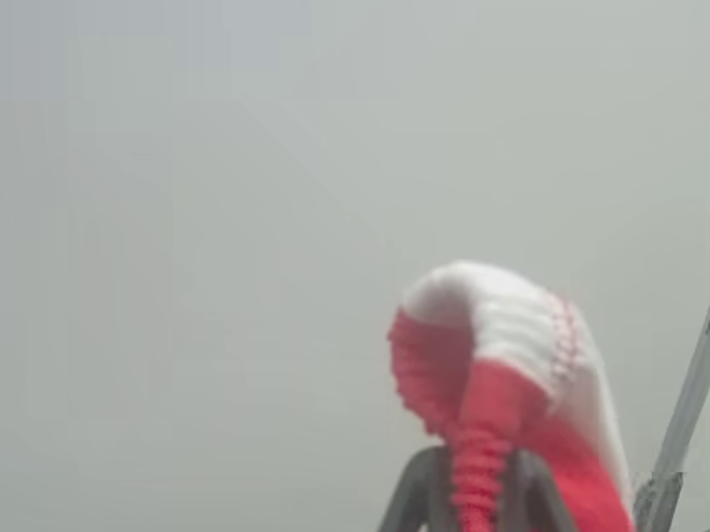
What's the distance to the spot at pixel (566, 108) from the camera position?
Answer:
0.524 m
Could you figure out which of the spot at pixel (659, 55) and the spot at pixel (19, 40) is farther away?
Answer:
The spot at pixel (659, 55)
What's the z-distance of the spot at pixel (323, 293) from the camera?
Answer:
0.470 m
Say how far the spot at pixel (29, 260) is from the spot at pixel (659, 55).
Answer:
0.425 m
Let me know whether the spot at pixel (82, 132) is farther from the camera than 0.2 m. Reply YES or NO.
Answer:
YES
